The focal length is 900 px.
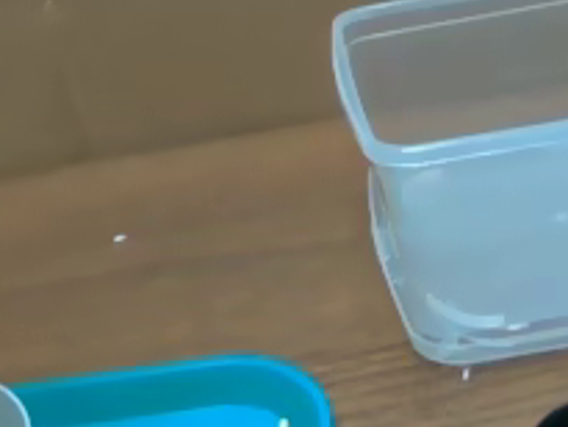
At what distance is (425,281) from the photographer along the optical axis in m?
0.371

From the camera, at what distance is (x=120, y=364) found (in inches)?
16.94

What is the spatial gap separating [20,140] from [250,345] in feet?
0.985

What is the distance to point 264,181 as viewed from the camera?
568 mm

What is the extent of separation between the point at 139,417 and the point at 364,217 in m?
0.180

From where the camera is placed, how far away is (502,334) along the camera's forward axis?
0.385 meters

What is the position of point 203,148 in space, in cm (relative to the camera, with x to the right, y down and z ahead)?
(-5.6, -4.7, 63.4)

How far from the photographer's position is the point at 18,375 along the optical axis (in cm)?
44.0

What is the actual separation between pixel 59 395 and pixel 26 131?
0.293m

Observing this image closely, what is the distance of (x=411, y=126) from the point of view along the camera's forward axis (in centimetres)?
50.1

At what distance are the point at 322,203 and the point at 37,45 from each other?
23.2 cm

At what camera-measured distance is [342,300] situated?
1.448ft

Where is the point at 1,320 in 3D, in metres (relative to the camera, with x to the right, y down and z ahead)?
(-0.150, 0.056, 0.486)

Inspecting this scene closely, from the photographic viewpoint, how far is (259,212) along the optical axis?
1.762ft

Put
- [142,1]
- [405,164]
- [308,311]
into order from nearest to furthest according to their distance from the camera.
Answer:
[405,164], [308,311], [142,1]

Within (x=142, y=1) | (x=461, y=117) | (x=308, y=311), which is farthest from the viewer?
(x=142, y=1)

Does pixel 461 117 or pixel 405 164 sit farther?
pixel 461 117

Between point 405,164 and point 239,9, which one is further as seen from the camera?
point 239,9

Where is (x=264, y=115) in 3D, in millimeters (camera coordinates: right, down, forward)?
(-13, -70, 636)

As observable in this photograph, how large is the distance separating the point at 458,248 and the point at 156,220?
24.2 cm

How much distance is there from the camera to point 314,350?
41.3 centimetres

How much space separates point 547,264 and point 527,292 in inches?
0.61

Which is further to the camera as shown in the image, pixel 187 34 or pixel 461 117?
pixel 187 34
